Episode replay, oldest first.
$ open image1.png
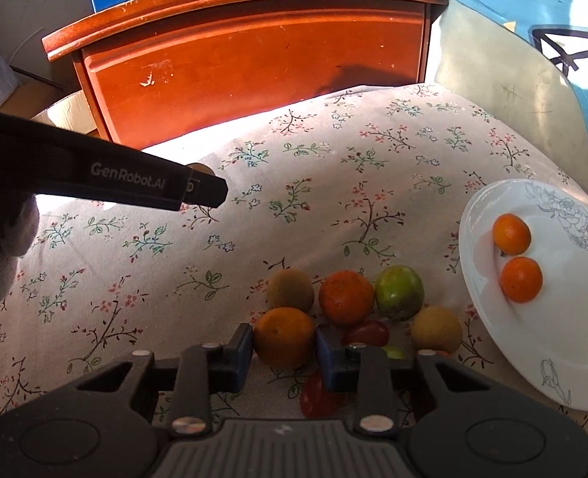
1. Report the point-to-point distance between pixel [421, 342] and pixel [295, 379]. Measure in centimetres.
6.9
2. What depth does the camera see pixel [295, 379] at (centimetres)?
15.6
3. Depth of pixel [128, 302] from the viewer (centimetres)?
19.3
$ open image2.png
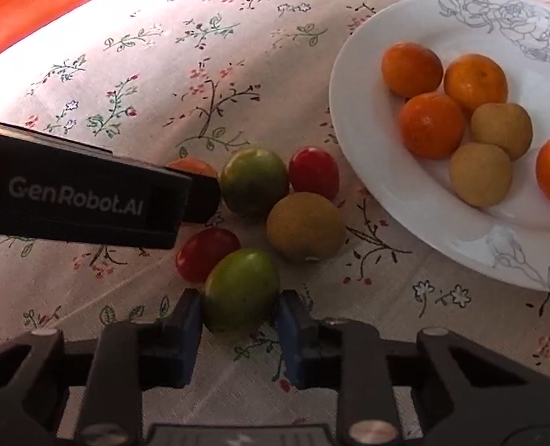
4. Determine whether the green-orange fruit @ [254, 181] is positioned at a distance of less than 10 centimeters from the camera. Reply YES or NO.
NO
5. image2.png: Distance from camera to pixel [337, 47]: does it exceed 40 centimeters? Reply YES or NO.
NO
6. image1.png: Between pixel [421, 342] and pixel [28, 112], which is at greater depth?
pixel [28, 112]
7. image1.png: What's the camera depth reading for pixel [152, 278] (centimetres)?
20.6
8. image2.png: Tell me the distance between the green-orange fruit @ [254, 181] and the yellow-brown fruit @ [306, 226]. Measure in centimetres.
2.9
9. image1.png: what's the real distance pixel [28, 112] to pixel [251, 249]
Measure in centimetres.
55.1
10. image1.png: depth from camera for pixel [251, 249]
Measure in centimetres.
22.1
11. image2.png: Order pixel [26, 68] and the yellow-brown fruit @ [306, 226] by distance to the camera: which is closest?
yellow-brown fruit @ [306, 226]
